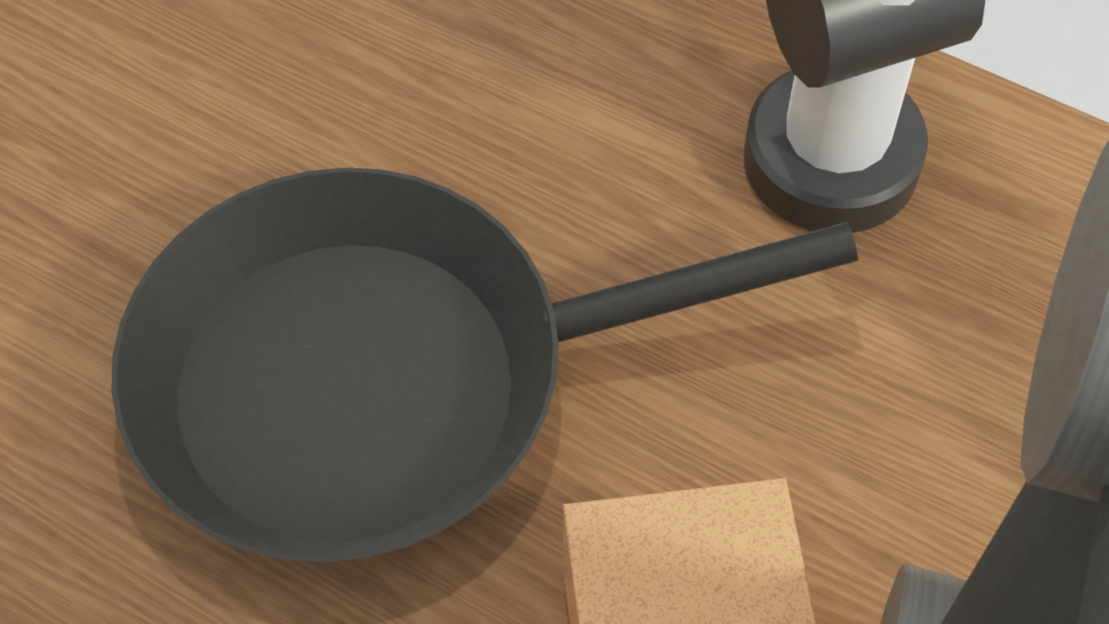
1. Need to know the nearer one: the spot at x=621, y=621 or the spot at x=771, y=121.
The spot at x=621, y=621.
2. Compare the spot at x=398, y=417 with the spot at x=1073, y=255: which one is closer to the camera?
The spot at x=1073, y=255.
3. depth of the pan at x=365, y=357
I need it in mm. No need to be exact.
~934 mm.
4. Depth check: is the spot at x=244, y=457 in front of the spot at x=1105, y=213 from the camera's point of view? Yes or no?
No.
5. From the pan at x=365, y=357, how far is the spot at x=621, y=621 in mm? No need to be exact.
~251 mm.
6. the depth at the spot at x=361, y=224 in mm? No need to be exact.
~964 mm.
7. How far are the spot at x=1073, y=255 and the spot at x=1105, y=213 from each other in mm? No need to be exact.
~41 mm.
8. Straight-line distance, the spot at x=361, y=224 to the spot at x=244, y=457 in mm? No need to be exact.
~154 mm.
